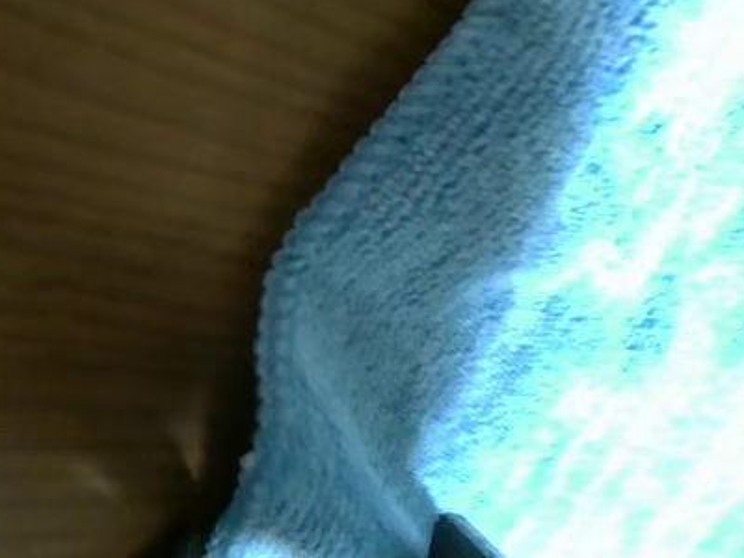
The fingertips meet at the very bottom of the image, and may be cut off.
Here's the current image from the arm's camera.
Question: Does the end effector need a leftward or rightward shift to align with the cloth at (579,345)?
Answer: Right

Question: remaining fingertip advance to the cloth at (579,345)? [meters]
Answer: 0.029 m

